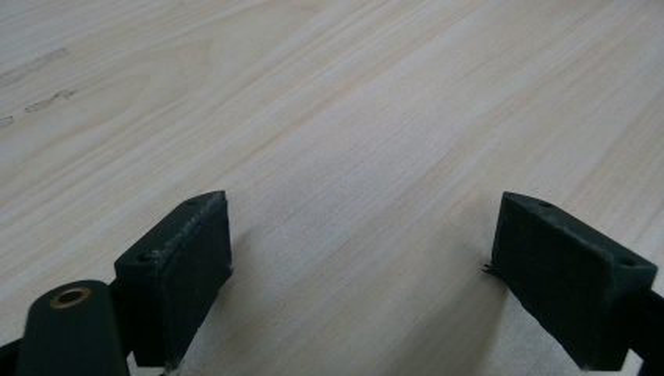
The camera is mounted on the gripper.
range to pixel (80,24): 6.2 inches
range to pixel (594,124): 5.1 inches
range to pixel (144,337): 2.4 inches
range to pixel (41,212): 4.4 inches
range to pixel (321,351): 3.6 inches
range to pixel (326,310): 3.8 inches
